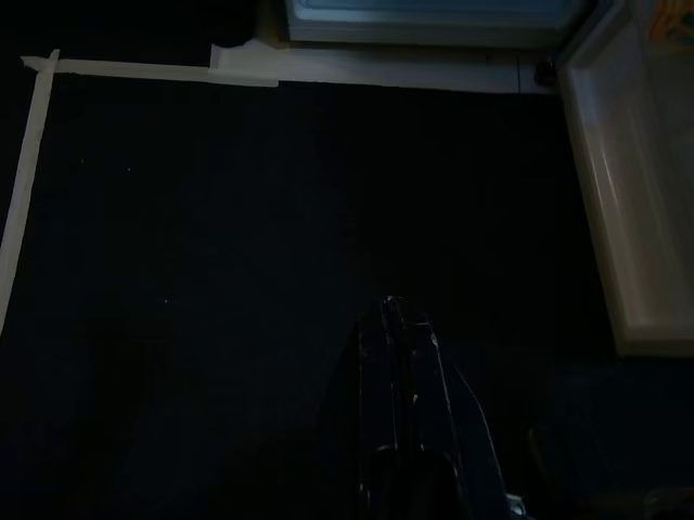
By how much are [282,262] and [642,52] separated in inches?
20.57

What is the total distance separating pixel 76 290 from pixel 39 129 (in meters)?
0.260

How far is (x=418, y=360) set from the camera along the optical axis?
0.079m

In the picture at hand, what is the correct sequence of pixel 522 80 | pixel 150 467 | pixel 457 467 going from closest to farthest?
pixel 457 467 → pixel 150 467 → pixel 522 80

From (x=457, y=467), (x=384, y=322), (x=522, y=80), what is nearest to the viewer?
(x=457, y=467)

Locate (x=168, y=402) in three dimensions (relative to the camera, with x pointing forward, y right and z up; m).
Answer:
(0.540, -0.225, -0.179)

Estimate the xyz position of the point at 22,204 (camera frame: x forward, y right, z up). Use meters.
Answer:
(0.603, -0.453, 0.072)

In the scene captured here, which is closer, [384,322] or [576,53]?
[384,322]

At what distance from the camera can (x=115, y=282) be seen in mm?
580

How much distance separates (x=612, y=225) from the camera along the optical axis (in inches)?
24.13

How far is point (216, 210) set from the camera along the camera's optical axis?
62.4 cm

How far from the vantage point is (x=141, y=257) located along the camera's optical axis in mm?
594

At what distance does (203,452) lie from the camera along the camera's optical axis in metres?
0.525

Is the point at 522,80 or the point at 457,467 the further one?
the point at 522,80

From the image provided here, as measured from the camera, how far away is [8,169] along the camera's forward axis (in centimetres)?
61.7

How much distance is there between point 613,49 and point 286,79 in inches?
18.84

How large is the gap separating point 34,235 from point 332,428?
66.3 cm

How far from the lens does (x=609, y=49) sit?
2.024 feet

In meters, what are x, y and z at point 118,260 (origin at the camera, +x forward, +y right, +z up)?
(0.589, -0.312, -0.005)

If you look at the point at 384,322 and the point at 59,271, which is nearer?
the point at 384,322

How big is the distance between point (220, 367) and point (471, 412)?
529mm

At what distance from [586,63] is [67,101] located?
2.546ft

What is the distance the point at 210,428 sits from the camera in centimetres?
53.5
